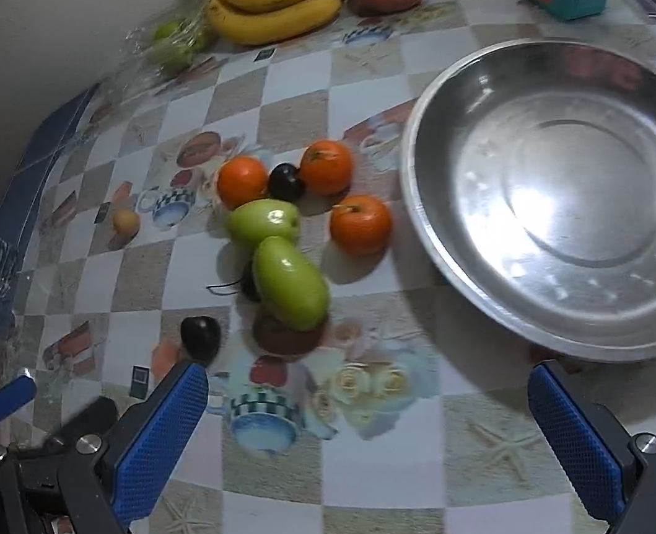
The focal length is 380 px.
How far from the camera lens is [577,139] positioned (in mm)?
214

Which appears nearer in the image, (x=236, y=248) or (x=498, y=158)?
(x=498, y=158)

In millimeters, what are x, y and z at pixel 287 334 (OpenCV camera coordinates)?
(-26, 42, 235)

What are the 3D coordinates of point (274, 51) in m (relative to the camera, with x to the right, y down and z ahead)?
(-0.063, -0.235, 0.368)

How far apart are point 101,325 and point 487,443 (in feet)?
1.04

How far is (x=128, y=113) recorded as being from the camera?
43.3 cm

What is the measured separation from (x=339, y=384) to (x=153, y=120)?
0.37 meters

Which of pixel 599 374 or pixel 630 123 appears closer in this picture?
pixel 599 374

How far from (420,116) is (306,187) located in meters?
0.10

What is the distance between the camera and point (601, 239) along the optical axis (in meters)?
0.19

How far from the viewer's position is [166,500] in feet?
0.71

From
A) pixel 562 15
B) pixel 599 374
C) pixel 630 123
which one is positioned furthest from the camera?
pixel 562 15

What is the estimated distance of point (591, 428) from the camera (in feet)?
0.22

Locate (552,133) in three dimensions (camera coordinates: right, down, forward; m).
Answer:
(0.157, -0.094, 0.222)

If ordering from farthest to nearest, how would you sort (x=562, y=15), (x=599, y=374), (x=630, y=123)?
(x=562, y=15)
(x=630, y=123)
(x=599, y=374)

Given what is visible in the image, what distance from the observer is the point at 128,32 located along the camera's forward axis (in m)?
0.47

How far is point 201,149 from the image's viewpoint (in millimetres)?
339

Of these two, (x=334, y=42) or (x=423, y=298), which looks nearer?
(x=423, y=298)

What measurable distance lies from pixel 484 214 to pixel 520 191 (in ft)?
0.10

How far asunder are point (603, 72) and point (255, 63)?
1.107 ft

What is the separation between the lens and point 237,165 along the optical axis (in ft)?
0.84

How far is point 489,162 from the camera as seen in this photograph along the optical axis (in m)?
0.23

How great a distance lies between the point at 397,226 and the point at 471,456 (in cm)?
14.5
